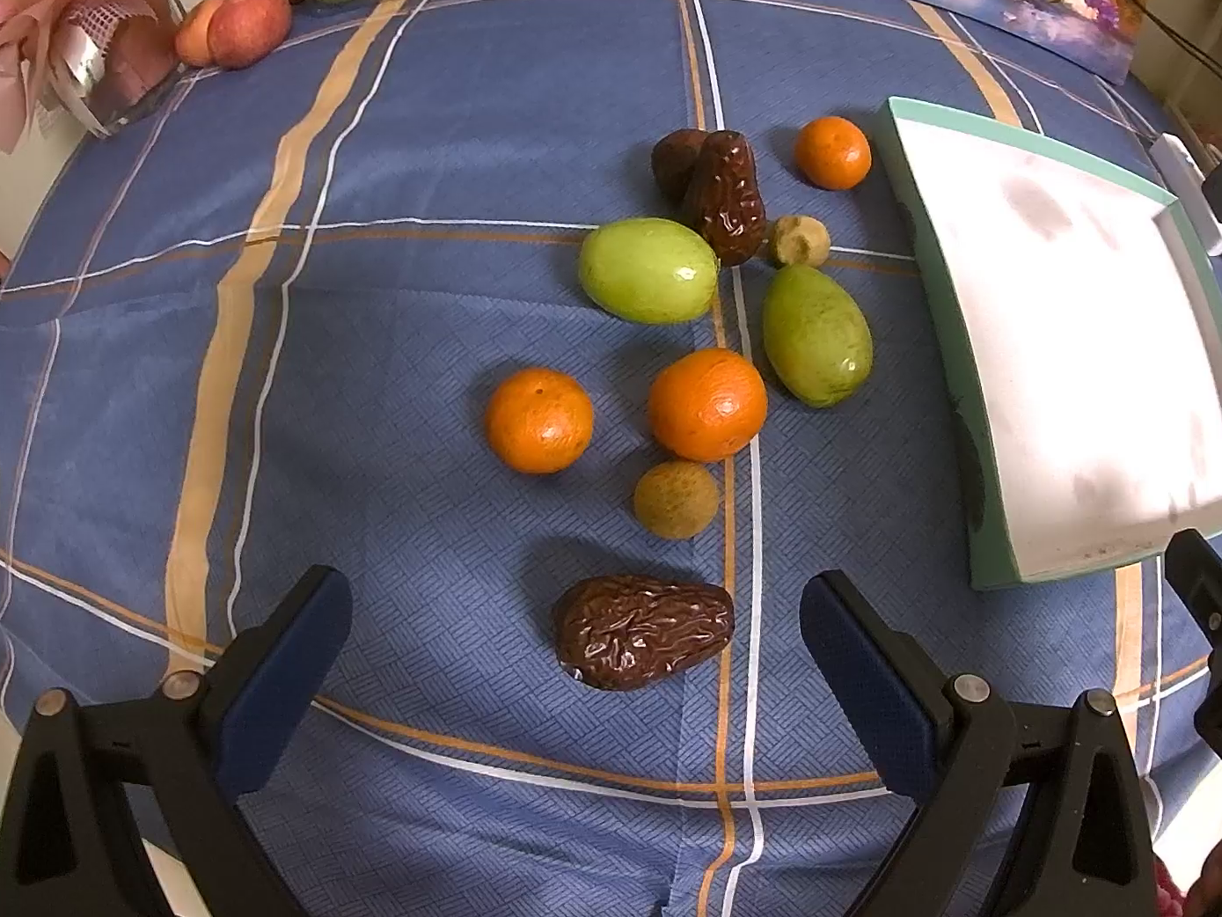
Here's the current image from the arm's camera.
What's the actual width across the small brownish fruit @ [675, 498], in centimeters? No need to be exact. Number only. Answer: 3
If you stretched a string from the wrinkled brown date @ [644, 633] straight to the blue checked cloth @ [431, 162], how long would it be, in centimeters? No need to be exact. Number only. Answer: 23
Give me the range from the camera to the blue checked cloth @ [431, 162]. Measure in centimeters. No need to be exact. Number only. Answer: 25
